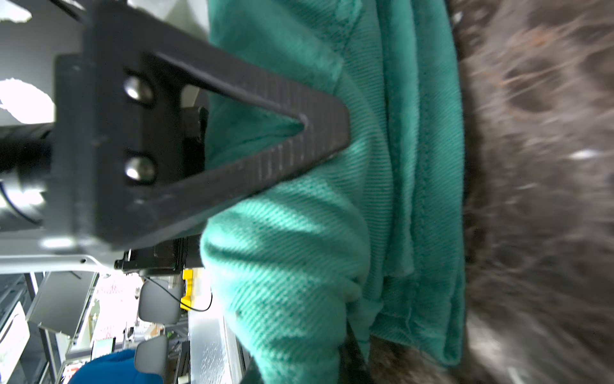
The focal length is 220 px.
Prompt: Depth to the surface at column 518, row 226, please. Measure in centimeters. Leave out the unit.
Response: 7

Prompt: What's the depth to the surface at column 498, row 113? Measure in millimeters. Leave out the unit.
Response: 79

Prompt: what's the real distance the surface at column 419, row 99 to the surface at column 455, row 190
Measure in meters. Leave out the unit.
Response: 0.04

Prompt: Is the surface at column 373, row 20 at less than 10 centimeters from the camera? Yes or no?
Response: yes

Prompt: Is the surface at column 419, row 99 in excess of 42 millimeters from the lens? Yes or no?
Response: yes

